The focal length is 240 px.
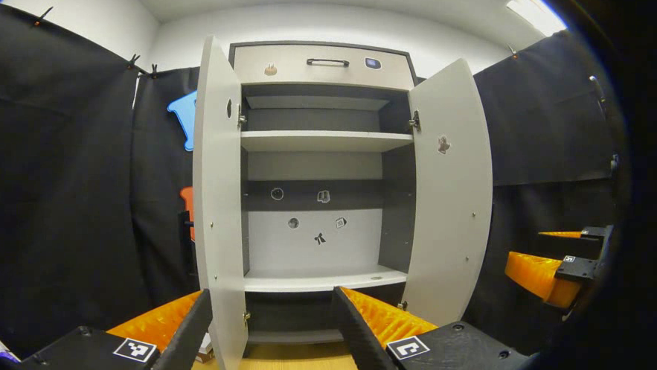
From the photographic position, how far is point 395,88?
0.59 meters

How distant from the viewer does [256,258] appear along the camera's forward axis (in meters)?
0.78

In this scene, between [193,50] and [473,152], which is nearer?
[473,152]

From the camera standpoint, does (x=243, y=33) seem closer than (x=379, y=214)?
No

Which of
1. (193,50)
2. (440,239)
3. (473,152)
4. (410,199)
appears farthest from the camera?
(193,50)

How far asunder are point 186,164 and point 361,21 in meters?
1.68

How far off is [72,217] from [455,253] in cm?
114.5

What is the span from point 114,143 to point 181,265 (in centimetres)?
69.7

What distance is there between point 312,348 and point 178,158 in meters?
1.04

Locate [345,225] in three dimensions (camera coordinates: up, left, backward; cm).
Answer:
(-16.7, -6.5, -85.3)

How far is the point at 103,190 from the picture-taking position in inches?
24.16

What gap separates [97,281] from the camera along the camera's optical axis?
1.688ft

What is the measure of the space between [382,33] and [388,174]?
54.55 inches

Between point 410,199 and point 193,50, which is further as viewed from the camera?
point 193,50

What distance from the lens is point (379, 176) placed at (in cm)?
88.1

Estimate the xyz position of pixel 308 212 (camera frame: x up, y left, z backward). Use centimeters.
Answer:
(-10.9, 6.9, -82.5)

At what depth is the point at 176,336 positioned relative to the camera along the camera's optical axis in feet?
0.23

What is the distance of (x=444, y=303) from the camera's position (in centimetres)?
42.0

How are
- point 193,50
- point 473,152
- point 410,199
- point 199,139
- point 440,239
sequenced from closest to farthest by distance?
1. point 199,139
2. point 473,152
3. point 440,239
4. point 410,199
5. point 193,50

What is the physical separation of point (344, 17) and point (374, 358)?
2012 mm

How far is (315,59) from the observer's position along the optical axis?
539 millimetres

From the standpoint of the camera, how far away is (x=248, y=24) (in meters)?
1.30

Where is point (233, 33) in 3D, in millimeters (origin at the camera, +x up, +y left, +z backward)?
(1245, 593, -1272)
